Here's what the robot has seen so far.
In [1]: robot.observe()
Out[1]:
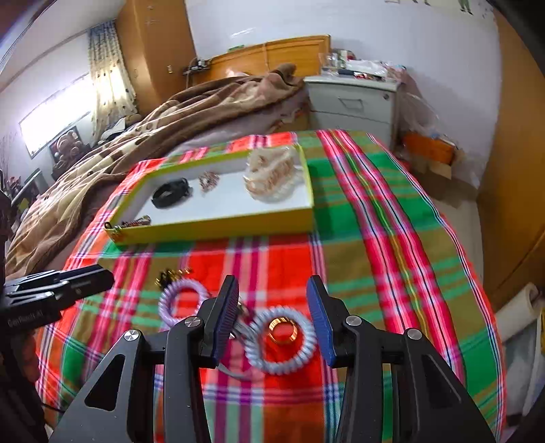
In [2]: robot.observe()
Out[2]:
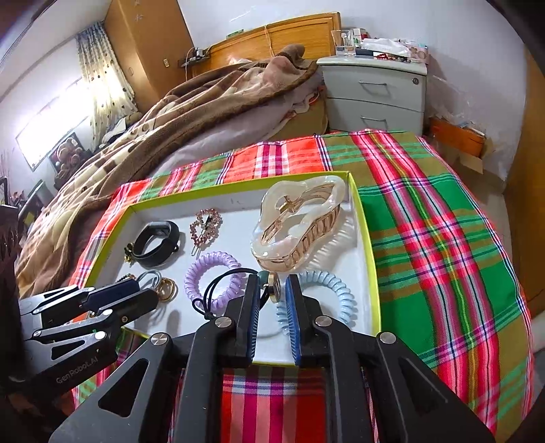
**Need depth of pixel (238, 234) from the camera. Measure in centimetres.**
19.7

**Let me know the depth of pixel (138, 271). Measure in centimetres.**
19.8

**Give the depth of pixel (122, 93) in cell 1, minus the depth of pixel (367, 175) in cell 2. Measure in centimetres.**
141.3

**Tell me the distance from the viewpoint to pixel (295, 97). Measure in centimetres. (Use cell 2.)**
63.3

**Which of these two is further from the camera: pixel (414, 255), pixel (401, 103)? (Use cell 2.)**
pixel (401, 103)

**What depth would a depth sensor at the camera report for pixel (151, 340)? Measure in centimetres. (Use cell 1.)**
6.7

